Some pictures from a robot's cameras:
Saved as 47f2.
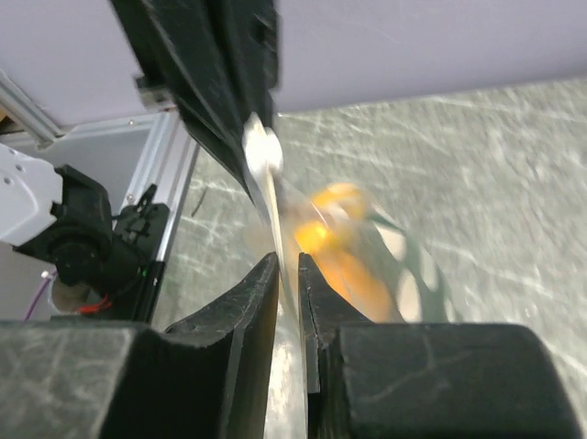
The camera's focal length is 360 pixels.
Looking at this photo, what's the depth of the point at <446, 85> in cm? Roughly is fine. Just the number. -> 51
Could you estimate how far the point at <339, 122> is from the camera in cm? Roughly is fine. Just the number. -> 50
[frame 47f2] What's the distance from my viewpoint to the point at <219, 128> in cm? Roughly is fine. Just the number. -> 16
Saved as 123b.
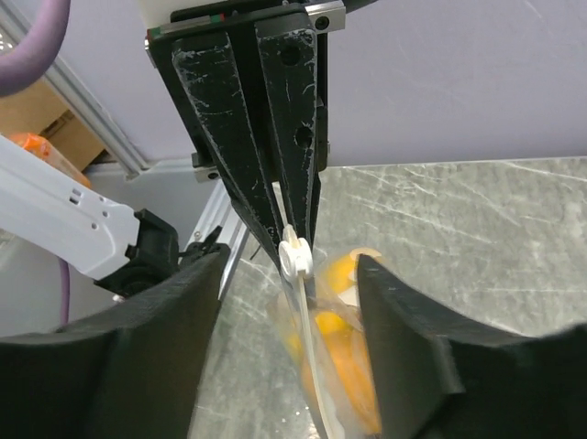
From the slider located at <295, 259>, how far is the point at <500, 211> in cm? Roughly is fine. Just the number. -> 37
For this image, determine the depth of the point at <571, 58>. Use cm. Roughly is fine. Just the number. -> 40
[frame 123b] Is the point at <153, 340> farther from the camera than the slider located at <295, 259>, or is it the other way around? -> slider located at <295, 259>
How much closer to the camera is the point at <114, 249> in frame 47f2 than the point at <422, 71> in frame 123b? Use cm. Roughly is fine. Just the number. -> 7
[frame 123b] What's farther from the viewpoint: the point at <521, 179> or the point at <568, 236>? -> point at <521, 179>
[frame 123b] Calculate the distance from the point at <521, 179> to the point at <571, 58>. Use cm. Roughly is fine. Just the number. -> 14
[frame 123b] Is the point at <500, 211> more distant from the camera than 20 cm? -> Yes
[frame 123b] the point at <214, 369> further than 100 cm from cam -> No
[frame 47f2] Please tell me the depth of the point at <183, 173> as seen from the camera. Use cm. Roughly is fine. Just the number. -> 52
